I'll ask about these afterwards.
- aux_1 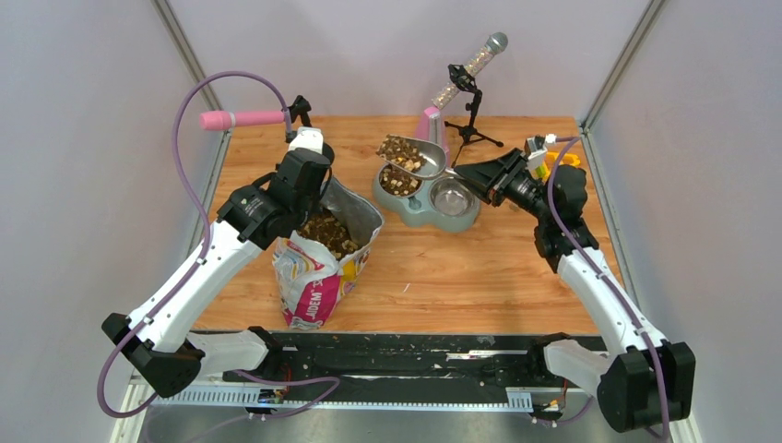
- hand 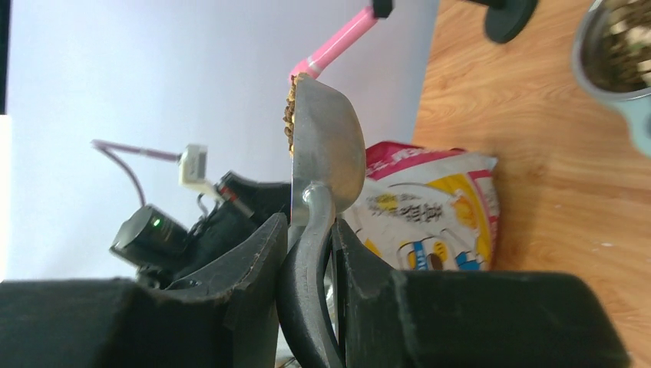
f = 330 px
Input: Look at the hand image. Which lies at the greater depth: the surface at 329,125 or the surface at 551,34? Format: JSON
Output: {"result": "surface at 551,34"}
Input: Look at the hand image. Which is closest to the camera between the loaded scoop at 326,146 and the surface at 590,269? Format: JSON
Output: {"result": "loaded scoop at 326,146"}
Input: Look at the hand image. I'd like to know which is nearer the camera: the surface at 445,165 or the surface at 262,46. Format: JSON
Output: {"result": "surface at 445,165"}
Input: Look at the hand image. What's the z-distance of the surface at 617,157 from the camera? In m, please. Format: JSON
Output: {"result_m": 0.332}
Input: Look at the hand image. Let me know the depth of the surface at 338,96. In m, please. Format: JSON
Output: {"result_m": 0.184}
